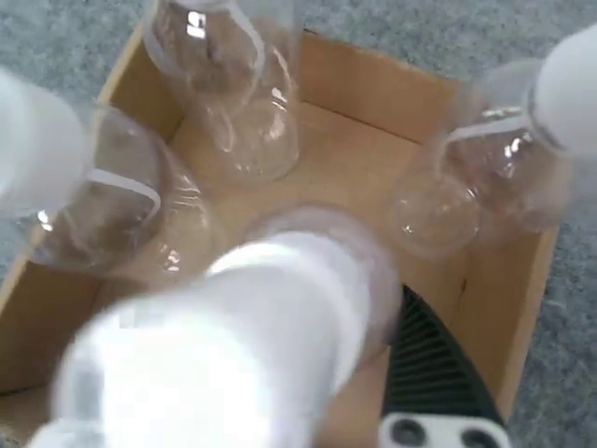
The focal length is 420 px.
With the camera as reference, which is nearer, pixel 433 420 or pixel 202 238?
pixel 433 420

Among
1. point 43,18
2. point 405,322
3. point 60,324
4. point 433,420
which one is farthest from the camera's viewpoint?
point 43,18

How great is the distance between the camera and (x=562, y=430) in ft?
0.584

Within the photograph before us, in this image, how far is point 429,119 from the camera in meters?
0.188

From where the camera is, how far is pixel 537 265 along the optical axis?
13.7cm

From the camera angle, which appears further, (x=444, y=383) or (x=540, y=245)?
(x=540, y=245)

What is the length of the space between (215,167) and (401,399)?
0.148 metres

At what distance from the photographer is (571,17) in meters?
0.228

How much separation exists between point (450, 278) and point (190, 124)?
14.5cm

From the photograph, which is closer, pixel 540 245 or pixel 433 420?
pixel 433 420

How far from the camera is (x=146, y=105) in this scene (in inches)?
7.27

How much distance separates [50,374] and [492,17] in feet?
0.899

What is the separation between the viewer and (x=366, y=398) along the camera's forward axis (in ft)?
0.597

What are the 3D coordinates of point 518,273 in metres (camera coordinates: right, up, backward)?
(0.072, -0.017, -0.145)

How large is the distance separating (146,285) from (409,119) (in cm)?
14.2

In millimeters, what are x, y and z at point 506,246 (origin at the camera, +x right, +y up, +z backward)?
(76, -8, -161)

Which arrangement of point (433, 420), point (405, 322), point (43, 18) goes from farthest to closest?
point (43, 18)
point (405, 322)
point (433, 420)

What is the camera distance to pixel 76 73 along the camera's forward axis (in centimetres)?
21.5

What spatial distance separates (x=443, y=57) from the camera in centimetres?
22.1

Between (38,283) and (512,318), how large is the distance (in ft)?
0.533

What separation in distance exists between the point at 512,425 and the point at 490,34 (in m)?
0.192

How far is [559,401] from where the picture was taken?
0.181 m

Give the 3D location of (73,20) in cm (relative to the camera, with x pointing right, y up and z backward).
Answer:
(-12.4, 10.8, -22.3)
